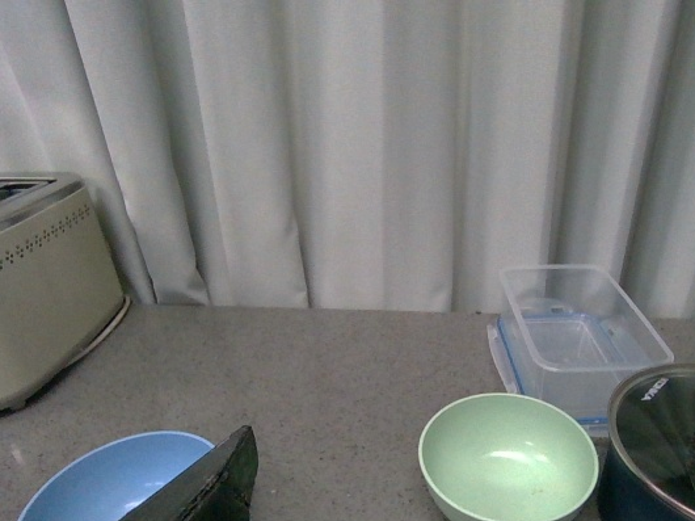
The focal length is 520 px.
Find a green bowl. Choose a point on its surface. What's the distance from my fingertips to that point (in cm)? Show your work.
Where the fingertips would meet: at (461, 438), depth ≈ 10.0 cm
Green bowl: at (508, 462), depth ≈ 44.1 cm
Ahead = object depth - fingertip depth = 44.1 - 10.0 = 34.1 cm
Right of the fingertips ≈ 6.6 cm
Down from the fingertips ≈ 9.7 cm
Total distance = sqrt(ahead^2 + right^2 + down^2) = sqrt(34.1^2 + 6.6^2 + 9.7^2) = 36.1 cm
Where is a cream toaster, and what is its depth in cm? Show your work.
Pixel: (62, 295)
Edge pixels: (64, 173), (64, 366)
Apparent span = 366 - 173 = 193 px
Physical span ≈ 21.7 cm
Distance = focal length * physical span / apparent span = 520 * 21.7 / 193 = 58.5 cm
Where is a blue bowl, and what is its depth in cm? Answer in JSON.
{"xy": [118, 475], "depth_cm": 40.5}
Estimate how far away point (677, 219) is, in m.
0.63
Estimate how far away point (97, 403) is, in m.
0.54
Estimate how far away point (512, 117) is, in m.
0.57
